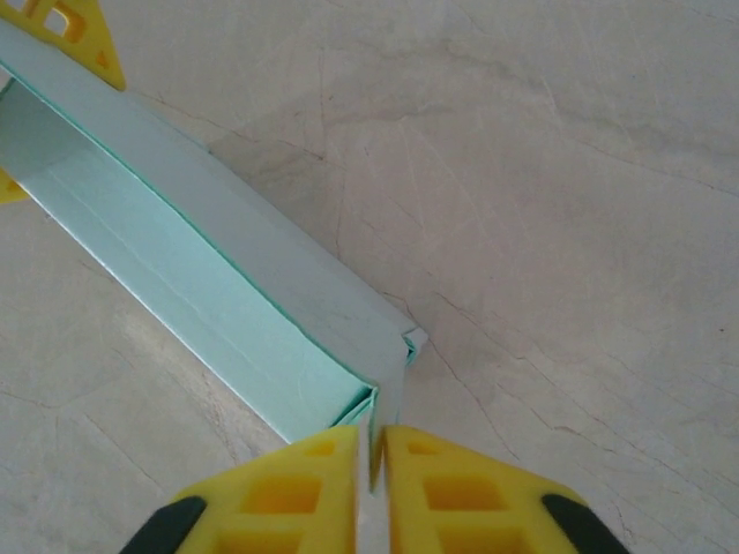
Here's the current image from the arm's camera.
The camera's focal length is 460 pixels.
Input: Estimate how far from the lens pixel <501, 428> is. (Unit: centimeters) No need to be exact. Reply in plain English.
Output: Pixel <501, 428> appears at a camera distance of 21 cm.
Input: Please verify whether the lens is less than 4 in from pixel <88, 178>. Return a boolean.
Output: false
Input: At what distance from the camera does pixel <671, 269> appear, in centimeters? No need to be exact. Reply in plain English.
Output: Pixel <671, 269> is at a depth of 20 cm.
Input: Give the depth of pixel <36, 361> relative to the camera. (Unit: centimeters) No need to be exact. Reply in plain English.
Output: Pixel <36, 361> sits 25 cm from the camera.
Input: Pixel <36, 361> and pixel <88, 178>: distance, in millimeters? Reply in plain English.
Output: The vector from pixel <36, 361> to pixel <88, 178> has a length of 169 mm.
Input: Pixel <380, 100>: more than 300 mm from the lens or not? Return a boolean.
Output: false
